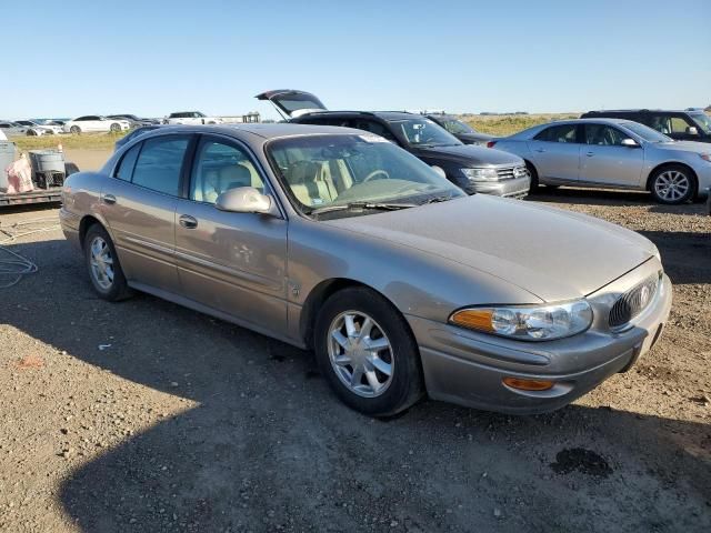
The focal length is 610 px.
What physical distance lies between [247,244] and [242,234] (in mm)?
76

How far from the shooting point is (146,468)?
9.81 feet

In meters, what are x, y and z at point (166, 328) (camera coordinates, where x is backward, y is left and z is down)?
(-4.82, 1.49, 0.49)

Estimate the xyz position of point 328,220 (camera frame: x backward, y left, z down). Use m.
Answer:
(-3.65, 0.16, -0.27)

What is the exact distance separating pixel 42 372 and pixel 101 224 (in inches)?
63.7

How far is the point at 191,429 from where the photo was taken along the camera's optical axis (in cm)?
333

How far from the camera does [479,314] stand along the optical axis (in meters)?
2.87

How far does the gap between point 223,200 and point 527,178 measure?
7.24 m

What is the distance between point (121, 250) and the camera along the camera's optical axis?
506cm

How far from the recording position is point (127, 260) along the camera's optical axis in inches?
198

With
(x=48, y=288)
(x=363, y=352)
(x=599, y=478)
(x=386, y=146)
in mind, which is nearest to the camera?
(x=599, y=478)

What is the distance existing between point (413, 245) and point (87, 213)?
3.46 metres

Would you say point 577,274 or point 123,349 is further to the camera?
point 123,349

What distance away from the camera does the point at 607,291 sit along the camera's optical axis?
3.01 m

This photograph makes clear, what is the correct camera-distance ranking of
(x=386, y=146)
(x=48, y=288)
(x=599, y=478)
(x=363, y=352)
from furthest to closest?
(x=48, y=288) → (x=386, y=146) → (x=363, y=352) → (x=599, y=478)

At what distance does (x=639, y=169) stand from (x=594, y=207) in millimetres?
1070

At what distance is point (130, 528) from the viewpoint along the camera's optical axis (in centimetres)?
258

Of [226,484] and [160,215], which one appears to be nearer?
[226,484]

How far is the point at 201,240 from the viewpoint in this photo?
164 inches

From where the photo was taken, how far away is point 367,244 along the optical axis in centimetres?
330

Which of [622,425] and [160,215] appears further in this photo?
[160,215]

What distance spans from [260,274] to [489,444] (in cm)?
167

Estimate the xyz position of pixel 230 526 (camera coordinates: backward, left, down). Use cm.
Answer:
(-258, 53, 110)
